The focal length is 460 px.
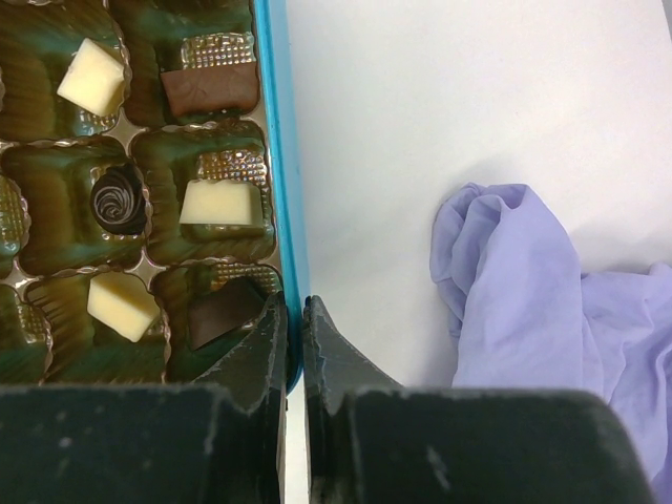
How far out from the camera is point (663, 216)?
1.175ft

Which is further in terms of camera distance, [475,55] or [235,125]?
[475,55]

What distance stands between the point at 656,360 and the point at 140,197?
0.316 meters

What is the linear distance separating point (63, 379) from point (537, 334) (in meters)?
0.203

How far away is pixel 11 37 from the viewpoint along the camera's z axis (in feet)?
0.487

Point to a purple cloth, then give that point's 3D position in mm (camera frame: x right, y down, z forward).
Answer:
(593,315), at (143, 35, 262)

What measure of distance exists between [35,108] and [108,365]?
9.7 cm

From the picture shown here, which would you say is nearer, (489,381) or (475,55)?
(489,381)

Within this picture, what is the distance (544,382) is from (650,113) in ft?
0.776

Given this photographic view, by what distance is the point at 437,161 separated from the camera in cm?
28.1

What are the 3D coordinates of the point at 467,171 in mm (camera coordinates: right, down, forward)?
(81, -50, 289)

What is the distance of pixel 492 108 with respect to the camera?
0.290 m

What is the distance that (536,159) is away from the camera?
30.7 cm

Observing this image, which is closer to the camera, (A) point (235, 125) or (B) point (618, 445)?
(B) point (618, 445)

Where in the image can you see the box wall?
[278,127]

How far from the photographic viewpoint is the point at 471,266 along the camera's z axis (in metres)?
0.260

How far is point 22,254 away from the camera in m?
0.156

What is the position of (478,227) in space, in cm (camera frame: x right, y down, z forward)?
(7.7, -1.4, 25.5)

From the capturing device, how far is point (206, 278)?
0.167 meters
